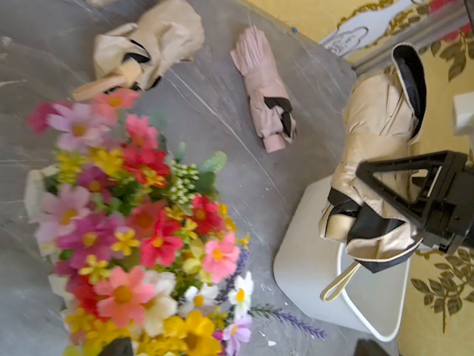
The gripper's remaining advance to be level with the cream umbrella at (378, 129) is 224 mm.
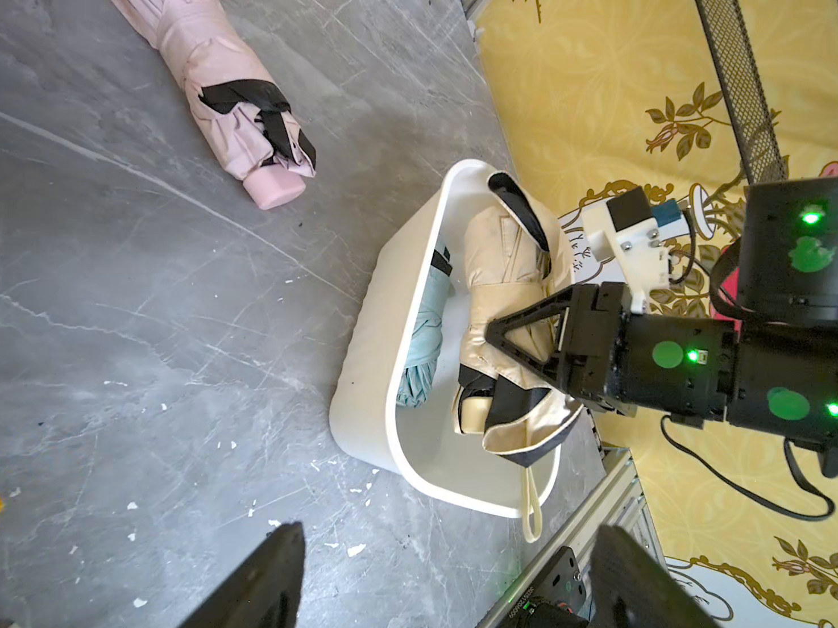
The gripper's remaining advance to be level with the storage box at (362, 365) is 193 mm.
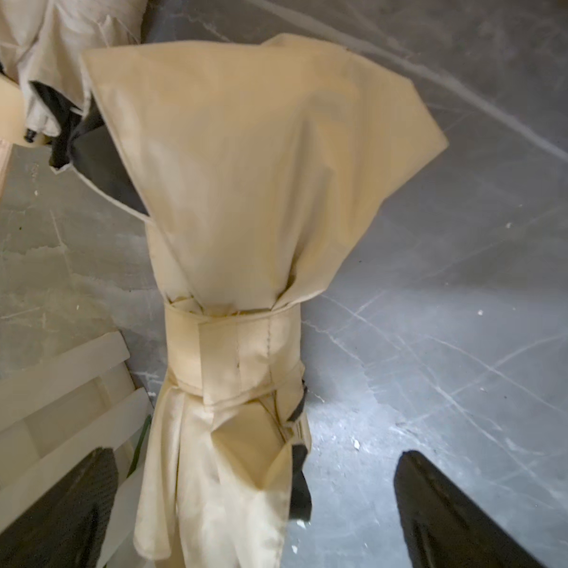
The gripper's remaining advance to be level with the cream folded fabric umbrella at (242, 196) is 36 mm.
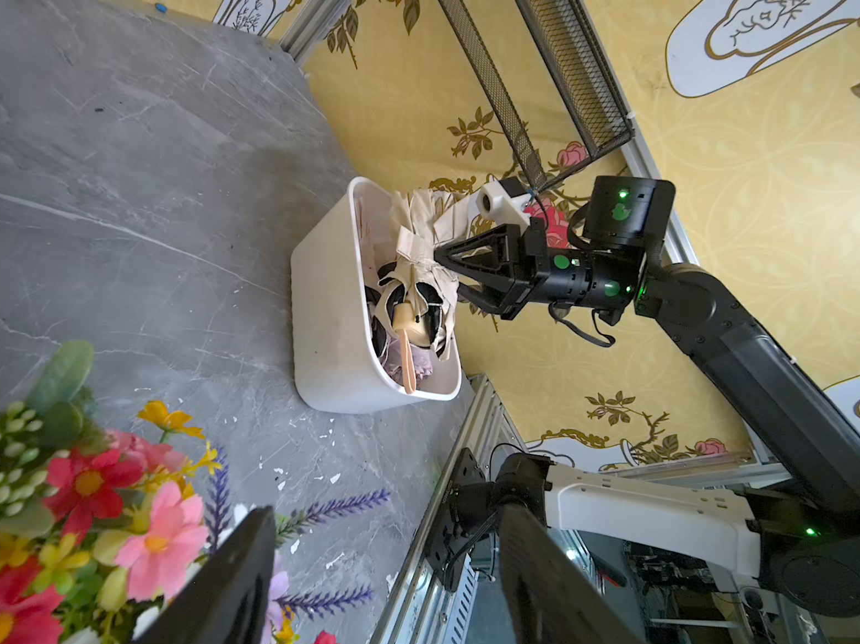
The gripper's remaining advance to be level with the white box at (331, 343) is 260 mm.
